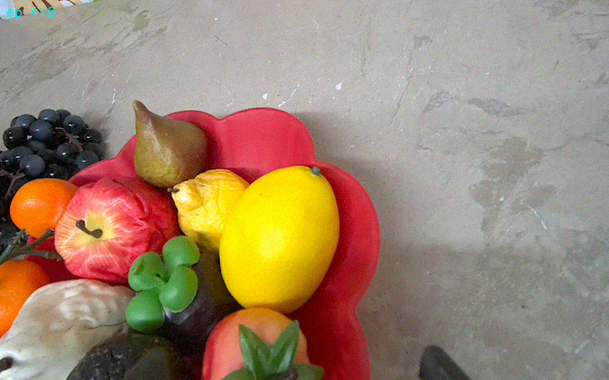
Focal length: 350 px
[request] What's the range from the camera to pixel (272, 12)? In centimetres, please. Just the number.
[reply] 40.1
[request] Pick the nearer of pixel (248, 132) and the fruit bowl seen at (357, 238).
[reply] fruit bowl seen at (357, 238)
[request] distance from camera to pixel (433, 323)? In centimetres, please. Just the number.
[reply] 20.6
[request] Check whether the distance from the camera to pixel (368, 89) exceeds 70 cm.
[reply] No
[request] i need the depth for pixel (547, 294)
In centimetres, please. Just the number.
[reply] 20.0
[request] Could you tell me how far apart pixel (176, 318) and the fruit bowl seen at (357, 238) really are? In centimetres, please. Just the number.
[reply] 10.4
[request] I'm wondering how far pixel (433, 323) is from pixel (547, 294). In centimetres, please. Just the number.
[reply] 6.3
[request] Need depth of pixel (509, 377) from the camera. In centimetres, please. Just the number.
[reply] 18.6
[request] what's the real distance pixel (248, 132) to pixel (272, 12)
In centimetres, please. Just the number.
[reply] 21.3
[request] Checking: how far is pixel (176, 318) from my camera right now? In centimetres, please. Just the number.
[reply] 18.6
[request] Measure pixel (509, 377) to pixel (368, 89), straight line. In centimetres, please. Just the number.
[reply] 21.5
